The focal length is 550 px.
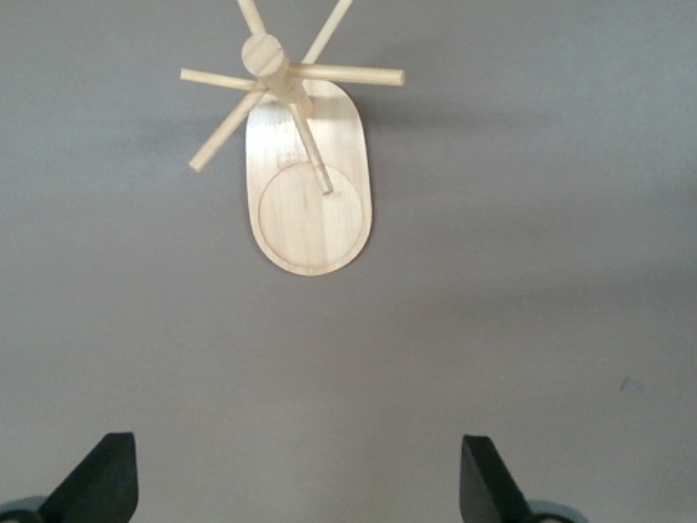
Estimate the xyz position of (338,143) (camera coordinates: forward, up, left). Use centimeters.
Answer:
(60.8, 13.0, 1.1)

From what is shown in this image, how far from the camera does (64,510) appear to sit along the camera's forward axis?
113mm

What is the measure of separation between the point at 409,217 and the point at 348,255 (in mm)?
83

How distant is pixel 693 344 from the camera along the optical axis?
0.657m

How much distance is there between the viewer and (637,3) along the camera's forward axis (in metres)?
0.595

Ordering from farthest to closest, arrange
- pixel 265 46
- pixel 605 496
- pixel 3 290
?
pixel 605 496
pixel 3 290
pixel 265 46

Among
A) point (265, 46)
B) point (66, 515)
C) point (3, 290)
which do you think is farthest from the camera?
point (3, 290)

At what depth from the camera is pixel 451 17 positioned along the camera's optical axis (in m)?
0.597

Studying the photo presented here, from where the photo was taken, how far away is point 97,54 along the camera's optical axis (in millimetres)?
603

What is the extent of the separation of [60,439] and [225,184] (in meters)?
0.386

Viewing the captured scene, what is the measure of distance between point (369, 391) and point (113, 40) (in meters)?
0.498

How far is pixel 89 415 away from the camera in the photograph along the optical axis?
67.5 centimetres

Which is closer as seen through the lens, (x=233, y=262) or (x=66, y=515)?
(x=66, y=515)

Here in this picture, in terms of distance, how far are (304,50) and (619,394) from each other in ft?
1.785

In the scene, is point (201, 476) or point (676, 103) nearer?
point (676, 103)

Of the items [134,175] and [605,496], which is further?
[605,496]

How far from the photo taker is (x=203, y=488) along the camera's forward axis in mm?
692

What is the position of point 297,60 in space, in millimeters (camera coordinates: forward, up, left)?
(604, 221, 57)

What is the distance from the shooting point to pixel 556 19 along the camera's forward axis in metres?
0.597

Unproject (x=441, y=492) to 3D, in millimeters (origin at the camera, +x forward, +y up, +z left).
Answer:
(691, -288, -115)

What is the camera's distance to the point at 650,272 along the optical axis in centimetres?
64.3

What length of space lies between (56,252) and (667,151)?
0.710 metres

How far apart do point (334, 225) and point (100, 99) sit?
300 millimetres
